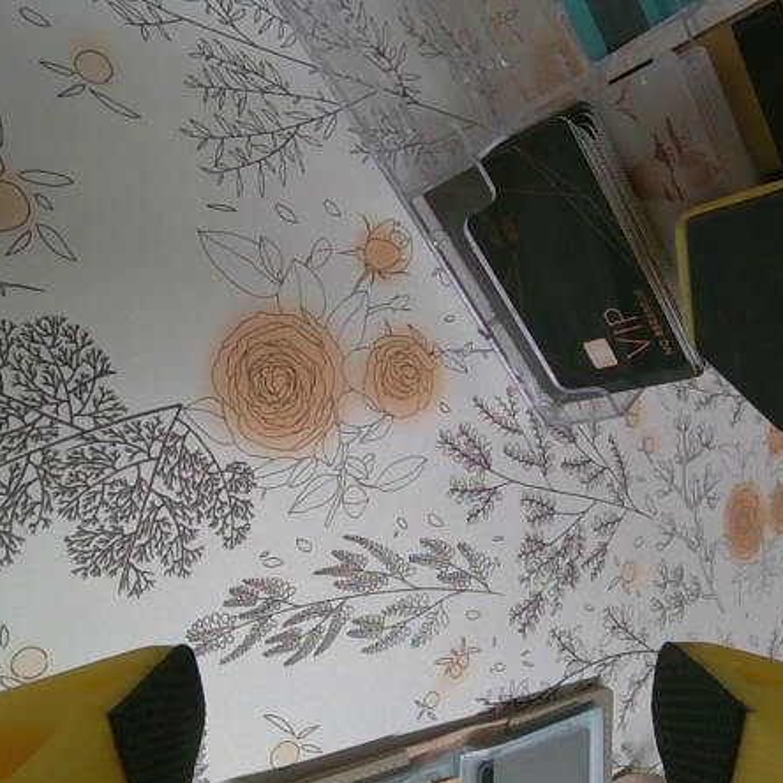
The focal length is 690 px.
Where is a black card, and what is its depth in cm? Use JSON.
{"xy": [551, 238], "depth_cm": 20.6}
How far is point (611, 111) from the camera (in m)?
0.19
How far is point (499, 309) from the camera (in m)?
0.23
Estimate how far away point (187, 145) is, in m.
0.18
